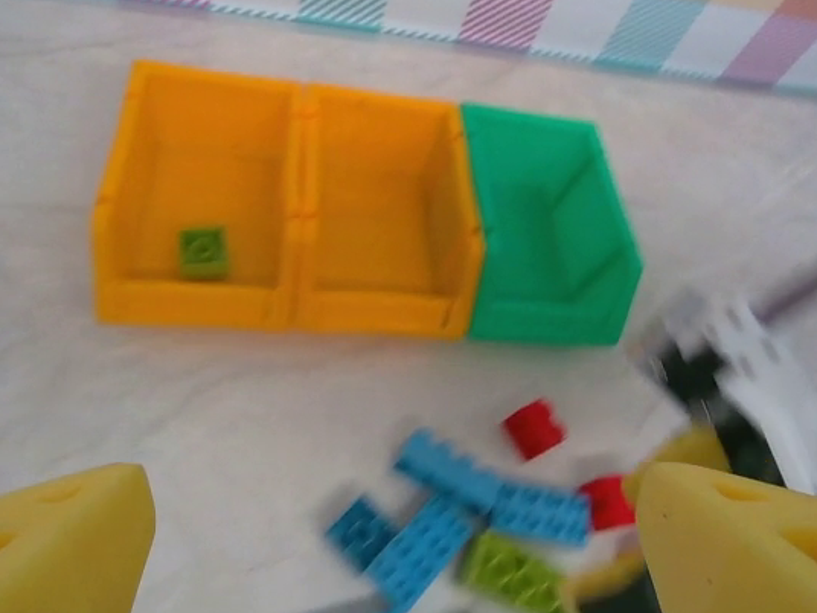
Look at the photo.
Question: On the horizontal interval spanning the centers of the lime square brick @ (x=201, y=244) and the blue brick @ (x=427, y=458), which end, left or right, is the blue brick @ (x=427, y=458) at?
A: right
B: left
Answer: A

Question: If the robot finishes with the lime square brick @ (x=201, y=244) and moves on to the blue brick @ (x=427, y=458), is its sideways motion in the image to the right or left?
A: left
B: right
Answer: B

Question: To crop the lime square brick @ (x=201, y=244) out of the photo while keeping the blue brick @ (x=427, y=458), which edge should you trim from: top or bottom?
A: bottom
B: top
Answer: B

